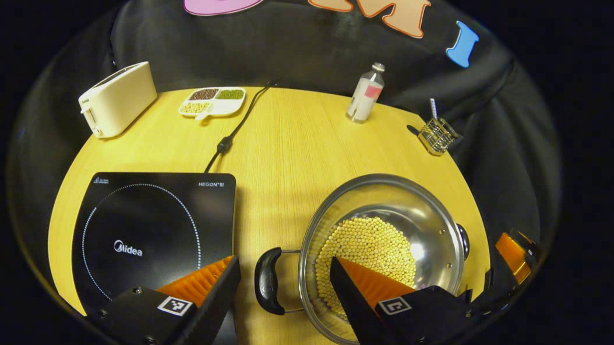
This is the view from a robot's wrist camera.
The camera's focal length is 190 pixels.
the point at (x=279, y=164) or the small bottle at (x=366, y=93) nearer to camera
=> the point at (x=279, y=164)
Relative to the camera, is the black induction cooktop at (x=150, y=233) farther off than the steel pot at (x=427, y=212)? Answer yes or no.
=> no
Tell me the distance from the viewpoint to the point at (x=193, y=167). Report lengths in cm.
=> Maybe 27.7 cm.
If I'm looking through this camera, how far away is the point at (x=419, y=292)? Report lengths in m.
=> About 0.069 m from the camera.
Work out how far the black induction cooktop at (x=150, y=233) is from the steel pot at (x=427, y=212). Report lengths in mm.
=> I get 388 mm.
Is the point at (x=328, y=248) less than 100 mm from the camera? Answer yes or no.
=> no
